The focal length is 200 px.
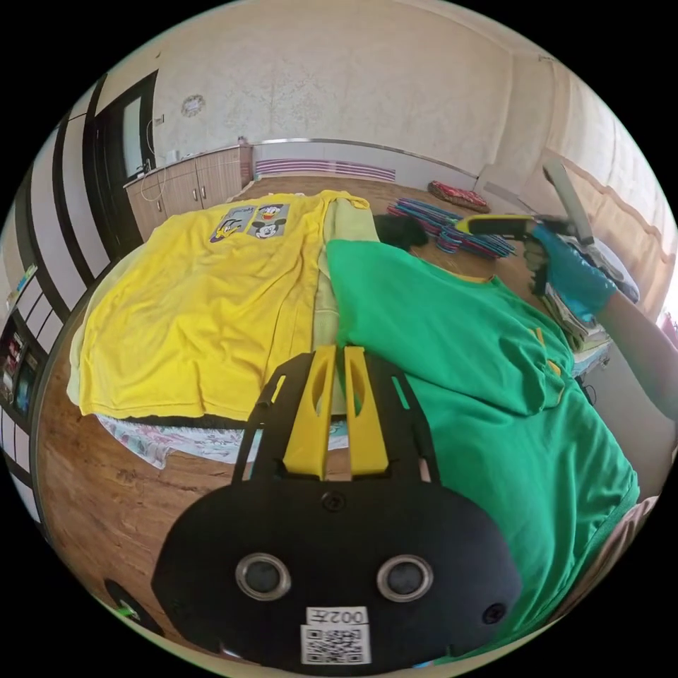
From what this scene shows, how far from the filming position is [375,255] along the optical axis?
29.0cm

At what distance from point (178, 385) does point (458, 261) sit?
2.308 ft

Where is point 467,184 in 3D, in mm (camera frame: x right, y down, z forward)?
(1383, -1760, 1494)

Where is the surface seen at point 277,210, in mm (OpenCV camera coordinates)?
(-178, -372, 460)

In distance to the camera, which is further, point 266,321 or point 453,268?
point 453,268

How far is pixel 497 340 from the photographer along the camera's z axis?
269 mm

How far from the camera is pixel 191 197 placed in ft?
3.626

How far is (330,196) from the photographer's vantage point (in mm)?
423

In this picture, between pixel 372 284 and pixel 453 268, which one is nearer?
pixel 372 284

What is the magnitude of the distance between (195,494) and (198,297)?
2.663 feet

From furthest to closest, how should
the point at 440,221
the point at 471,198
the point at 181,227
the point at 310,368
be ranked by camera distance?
1. the point at 471,198
2. the point at 440,221
3. the point at 181,227
4. the point at 310,368

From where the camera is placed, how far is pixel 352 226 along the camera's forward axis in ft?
1.257

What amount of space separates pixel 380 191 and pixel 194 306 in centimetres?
154.0

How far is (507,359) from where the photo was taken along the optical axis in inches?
9.84

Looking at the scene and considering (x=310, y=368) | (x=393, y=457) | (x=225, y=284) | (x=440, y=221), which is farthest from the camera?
(x=440, y=221)

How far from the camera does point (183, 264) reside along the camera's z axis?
0.290 meters

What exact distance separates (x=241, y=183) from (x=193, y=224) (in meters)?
1.333

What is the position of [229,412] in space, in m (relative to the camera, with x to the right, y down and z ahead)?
(-0.126, 0.075, 0.196)

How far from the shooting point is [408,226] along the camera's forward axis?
48.1cm

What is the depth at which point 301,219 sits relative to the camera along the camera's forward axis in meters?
0.374

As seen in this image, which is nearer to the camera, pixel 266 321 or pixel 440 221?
pixel 266 321

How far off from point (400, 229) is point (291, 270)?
35.9 centimetres

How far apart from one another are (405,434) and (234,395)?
0.187m
